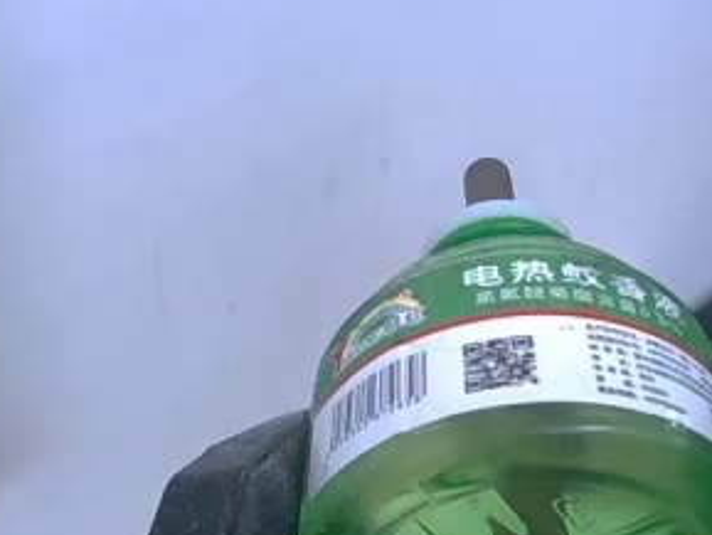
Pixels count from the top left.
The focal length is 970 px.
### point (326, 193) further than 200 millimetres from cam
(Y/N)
Y

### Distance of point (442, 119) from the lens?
386 millimetres

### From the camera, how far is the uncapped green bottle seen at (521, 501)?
80 millimetres

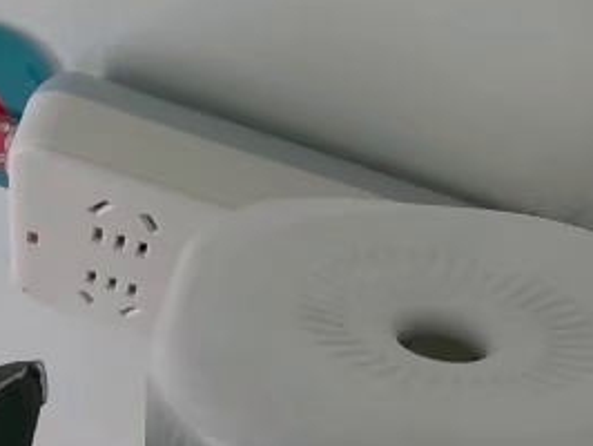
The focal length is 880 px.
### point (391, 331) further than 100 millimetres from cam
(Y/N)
N

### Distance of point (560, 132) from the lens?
227 millimetres

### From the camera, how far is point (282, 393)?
71 millimetres

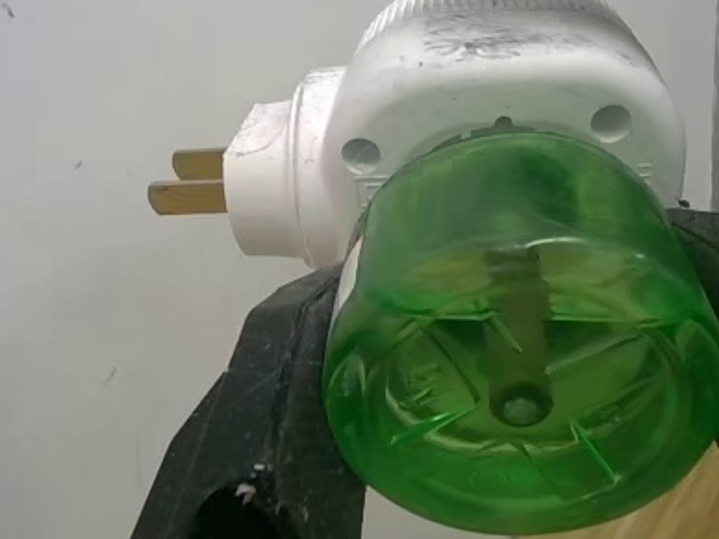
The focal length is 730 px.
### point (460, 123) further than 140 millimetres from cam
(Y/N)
N

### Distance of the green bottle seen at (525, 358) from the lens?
73 millimetres

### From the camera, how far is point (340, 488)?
82 millimetres

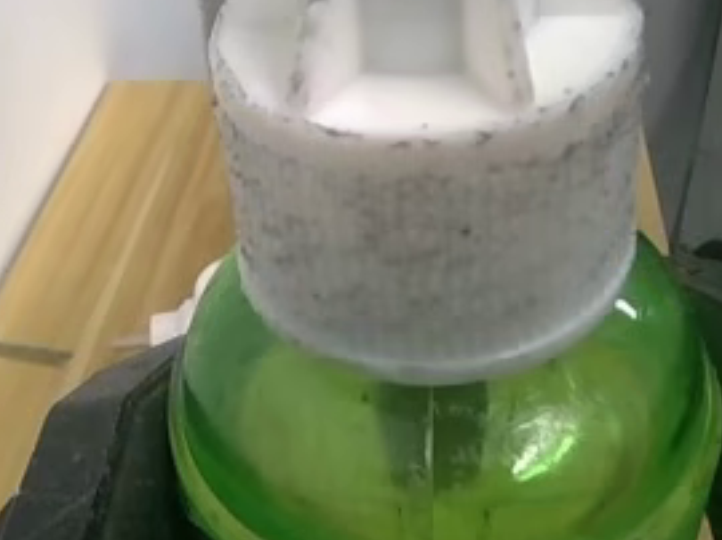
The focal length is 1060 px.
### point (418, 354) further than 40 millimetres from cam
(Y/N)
Y

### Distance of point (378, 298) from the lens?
61 millimetres

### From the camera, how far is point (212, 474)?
74 millimetres

